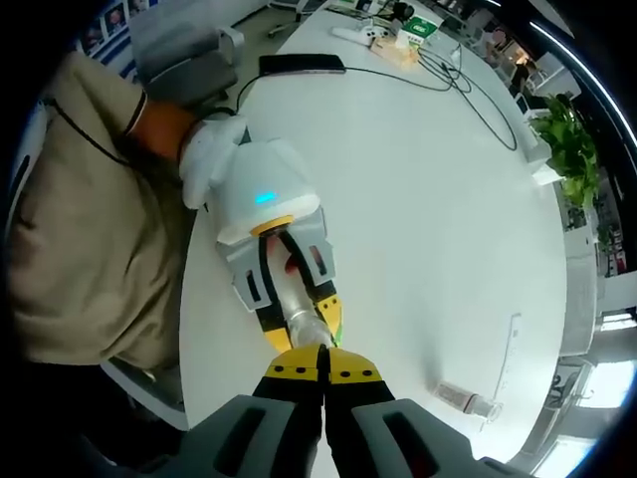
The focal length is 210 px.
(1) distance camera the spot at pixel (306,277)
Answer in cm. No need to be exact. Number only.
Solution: 18
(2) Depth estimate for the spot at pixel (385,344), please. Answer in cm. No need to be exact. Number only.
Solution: 23
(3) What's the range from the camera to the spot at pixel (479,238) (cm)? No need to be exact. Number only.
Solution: 30
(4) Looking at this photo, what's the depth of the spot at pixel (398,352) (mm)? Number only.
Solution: 233
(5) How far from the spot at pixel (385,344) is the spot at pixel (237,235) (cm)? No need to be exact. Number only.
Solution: 21
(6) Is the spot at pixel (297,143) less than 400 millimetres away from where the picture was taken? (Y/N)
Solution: Y.
